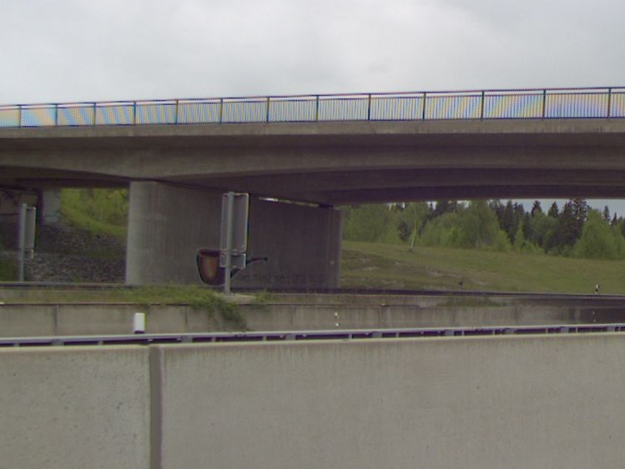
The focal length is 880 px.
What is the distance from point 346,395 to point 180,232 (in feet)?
139

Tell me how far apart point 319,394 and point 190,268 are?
140ft

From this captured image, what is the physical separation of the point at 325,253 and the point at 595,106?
73.7ft

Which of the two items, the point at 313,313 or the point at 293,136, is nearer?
the point at 313,313

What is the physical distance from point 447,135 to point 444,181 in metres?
7.03

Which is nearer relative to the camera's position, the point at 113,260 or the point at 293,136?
the point at 293,136

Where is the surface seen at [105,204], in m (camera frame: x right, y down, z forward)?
(-18.30, -2.53, 82.85)

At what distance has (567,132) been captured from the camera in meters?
32.4

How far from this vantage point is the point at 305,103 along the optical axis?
38419 millimetres

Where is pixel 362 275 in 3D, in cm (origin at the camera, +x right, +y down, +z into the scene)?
(367, 278, 6283)

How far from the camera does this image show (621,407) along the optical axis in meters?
4.96

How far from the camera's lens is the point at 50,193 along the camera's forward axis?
65.4m

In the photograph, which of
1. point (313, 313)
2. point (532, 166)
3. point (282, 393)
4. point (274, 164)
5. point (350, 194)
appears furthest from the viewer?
point (350, 194)

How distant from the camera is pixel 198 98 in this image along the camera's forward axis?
4145 cm

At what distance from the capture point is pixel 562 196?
44.8 metres

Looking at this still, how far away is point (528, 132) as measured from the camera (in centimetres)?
3315

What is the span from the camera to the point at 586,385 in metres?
4.86

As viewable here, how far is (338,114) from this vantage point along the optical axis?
124ft

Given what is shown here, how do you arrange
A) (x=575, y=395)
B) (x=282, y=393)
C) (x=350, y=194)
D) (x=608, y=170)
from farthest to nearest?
1. (x=350, y=194)
2. (x=608, y=170)
3. (x=575, y=395)
4. (x=282, y=393)

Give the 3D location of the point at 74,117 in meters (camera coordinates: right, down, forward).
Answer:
(-11.49, -5.45, 45.66)

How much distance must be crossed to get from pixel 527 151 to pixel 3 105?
27448mm

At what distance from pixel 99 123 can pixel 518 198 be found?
21.5m

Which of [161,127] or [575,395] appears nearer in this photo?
[575,395]
